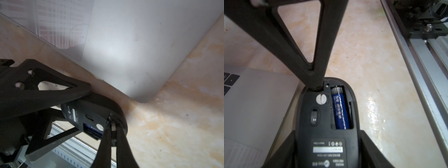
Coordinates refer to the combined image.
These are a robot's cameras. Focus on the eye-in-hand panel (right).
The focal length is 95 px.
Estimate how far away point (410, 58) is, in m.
0.15
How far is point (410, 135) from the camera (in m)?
0.10
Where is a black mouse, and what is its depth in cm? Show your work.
Pixel: (314, 131)
Edge pixels: (295, 125), (358, 121)
Span in pixels = sqrt((358 - 295)^2 + (125 - 121)^2) = 63 px
True span ≈ 5.4 cm
Distance from the camera = focal length * true span / span in pixels = 95 * 5.4 / 63 = 8.1 cm
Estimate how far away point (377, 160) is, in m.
0.06
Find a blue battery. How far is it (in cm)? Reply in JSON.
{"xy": [339, 107], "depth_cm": 8.5}
